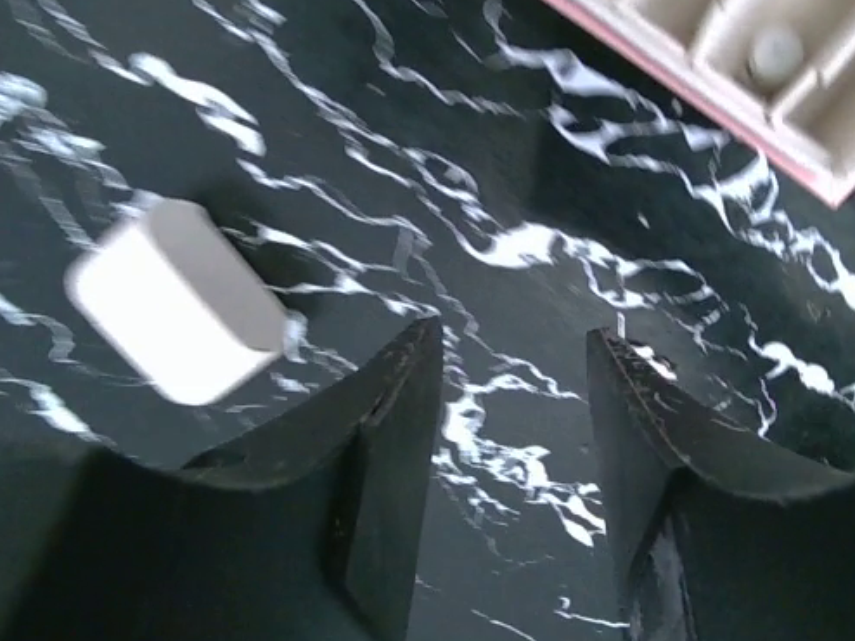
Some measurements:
can u tell if the white block at [177, 300] is left or right of gripper Left.
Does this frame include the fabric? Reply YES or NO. NO
